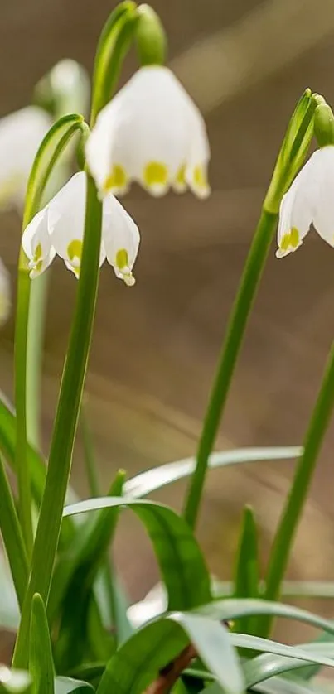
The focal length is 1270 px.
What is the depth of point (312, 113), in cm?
25.8
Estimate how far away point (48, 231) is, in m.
0.263
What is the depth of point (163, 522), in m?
0.301
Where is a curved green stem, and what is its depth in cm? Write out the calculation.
Position in the image: (63, 424)
Edges: (23, 666), (93, 182)
Span in pixels = sqrt((93 - 23)^2 + (666 - 182)^2) = 489 px
Actual span ≈ 9.5 cm
Depth = focal length * actual span / span in pixels = 1270 * 9.5 / 489 = 24.7 cm
